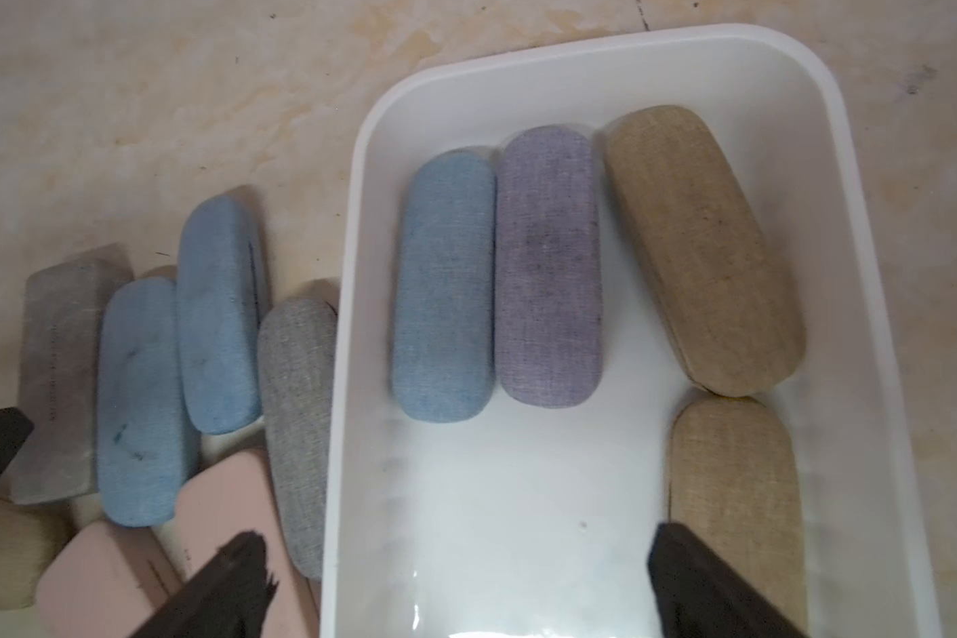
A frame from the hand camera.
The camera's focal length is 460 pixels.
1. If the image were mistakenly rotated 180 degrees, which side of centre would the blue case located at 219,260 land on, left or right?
right
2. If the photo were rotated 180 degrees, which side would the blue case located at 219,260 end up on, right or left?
right
